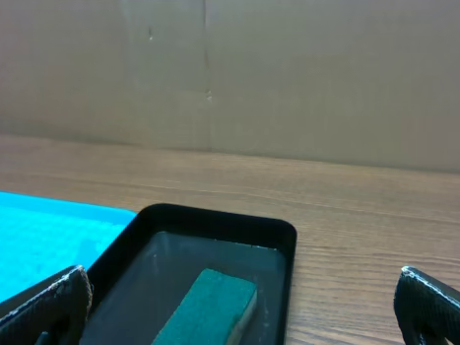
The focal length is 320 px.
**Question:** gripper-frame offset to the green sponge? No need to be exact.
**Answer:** Left 0.03 m; down 0.15 m; forward 0.11 m

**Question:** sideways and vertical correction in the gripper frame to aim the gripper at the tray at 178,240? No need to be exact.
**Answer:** Left 0.08 m; down 0.17 m

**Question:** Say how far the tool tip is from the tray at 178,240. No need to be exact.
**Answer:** 0.31 m

